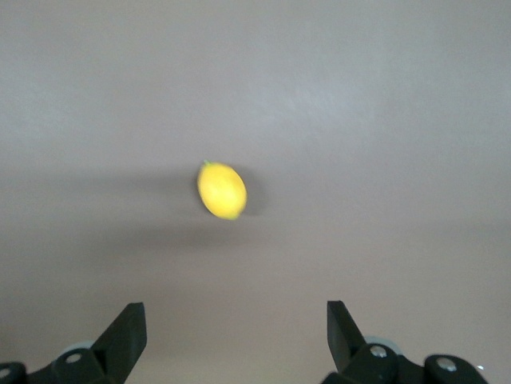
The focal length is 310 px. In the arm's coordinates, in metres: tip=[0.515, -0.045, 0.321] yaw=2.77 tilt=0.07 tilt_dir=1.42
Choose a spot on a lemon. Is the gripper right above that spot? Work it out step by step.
Lemon: pixel (222, 191)
Where the gripper would land: (244, 197)
Offset right in the image ≈ -0.030 m
Offset up in the image ≈ 0.012 m
Image right, in the arm's axes = (cos(yaw), sin(yaw)) = (cos(2.77), sin(2.77)) = (-0.932, 0.363)
Image up, in the arm's axes = (-sin(yaw), cos(yaw)) = (-0.363, -0.932)
Move = offset right × image right + offset up × image up = -0.030 × (-0.932, 0.363) + 0.012 × (-0.363, -0.932) = (0.024, -0.022) m
New position = tip + move = (0.515, -0.045) + (0.024, -0.022) = (0.539, -0.067) m
Length of the move = √(0.024² + (-0.022)²) = 0.033 m
Lined up (within 0.02 m)? 0.033 ≥ 0.02, so no
